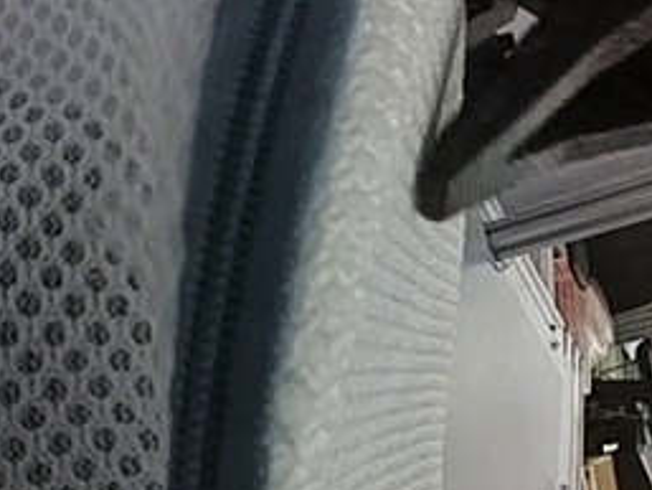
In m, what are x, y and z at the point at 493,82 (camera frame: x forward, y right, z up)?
(0.134, 0.027, 0.025)

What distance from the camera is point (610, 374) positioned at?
2855 millimetres

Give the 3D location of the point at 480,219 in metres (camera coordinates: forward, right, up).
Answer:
(0.853, 0.154, 0.025)

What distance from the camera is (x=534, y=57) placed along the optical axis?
134 millimetres

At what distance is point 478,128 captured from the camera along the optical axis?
0.437 ft

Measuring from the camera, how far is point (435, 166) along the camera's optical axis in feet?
0.439

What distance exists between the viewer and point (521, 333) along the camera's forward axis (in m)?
0.881

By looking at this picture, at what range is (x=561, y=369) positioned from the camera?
97.9 cm

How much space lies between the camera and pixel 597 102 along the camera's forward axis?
0.547 ft

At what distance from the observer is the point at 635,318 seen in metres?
2.354

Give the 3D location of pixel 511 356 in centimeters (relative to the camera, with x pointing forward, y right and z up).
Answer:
(83.5, 18.2, -10.9)

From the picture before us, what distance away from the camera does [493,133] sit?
13.3 centimetres
